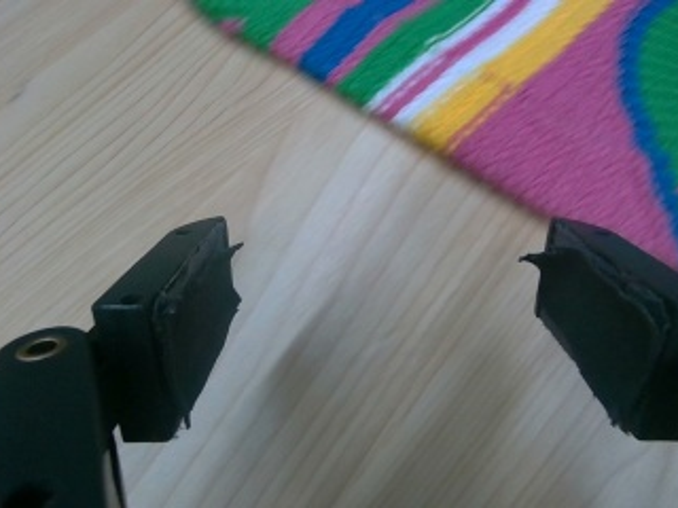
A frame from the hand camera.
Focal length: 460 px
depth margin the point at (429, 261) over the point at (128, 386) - 54 mm
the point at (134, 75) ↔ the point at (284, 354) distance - 125 mm
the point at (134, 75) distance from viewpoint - 175 mm
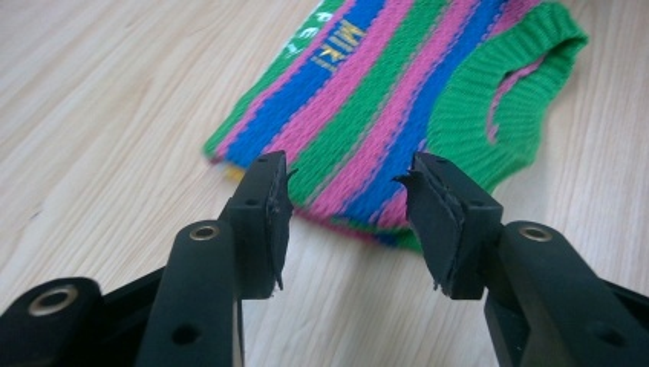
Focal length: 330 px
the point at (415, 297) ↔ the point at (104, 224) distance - 159 mm
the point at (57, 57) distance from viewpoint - 255 mm
